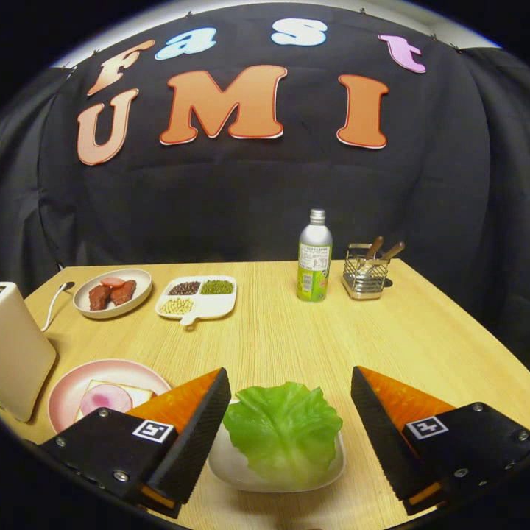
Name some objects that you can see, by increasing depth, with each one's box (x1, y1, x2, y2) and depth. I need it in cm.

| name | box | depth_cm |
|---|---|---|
| brown meat piece | [88, 284, 112, 311] | 40.1 |
| brown meat piece | [110, 280, 136, 305] | 43.1 |
| green bottle | [297, 209, 333, 302] | 43.2 |
| white plate | [156, 275, 237, 325] | 43.4 |
| metal wire basket | [342, 244, 389, 300] | 49.6 |
| white plate | [73, 269, 152, 319] | 51.0 |
| orange letter | [337, 75, 389, 149] | 57.3 |

